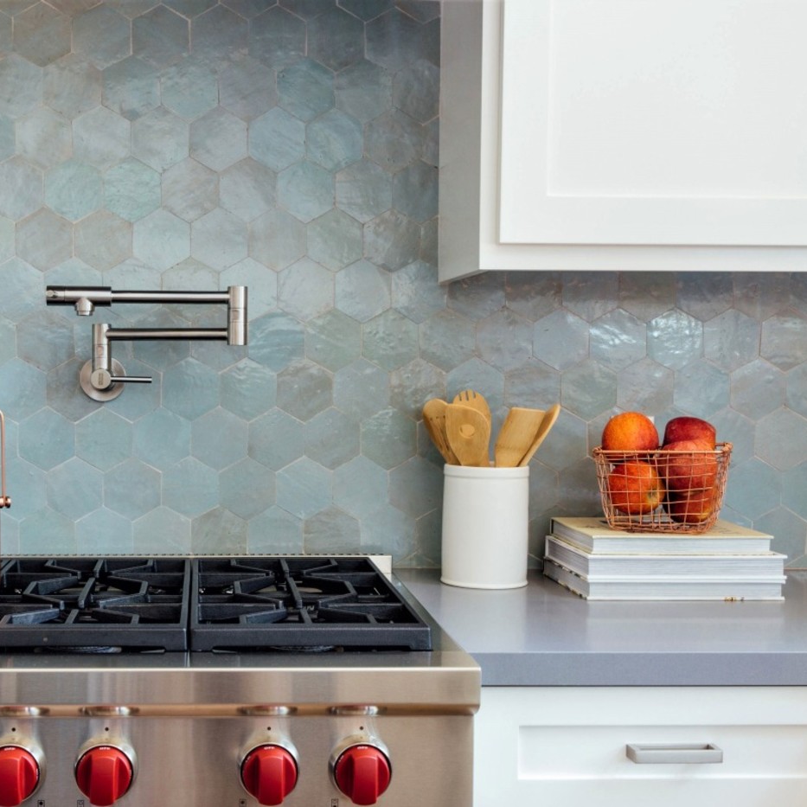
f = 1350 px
Q1. What distance separates the spot at (x=326, y=257) from the wall mounted pot filler faucet @ (x=110, y=368)? Answer in a sentence.
A1. The vector from the spot at (x=326, y=257) to the wall mounted pot filler faucet @ (x=110, y=368) has a length of 1.3 feet.

Q2. Estimate the camera's range to the wall mounted pot filler faucet @ (x=110, y=368). Answer in a sentence.
A2. The distance between the lens and the wall mounted pot filler faucet @ (x=110, y=368) is 6.8 feet.

Q3. What distance separates the stack of white books @ (x=663, y=562) from the camera? Answer in a sentence.
A3. In camera coordinates, the stack of white books @ (x=663, y=562) has a depth of 6.1 feet.

Q4. Work out how far the wire fruit basket @ (x=662, y=489) is from the camera's viewpoint. Answer in a sentence.
A4. Looking through the camera, the wire fruit basket @ (x=662, y=489) is about 6.3 feet away.

